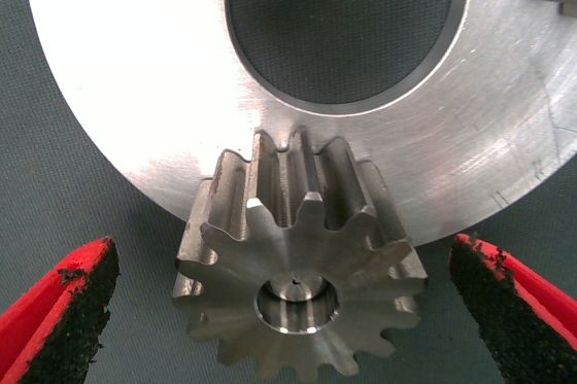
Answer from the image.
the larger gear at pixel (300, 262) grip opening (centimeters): 4.8
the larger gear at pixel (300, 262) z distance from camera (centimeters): 7.8
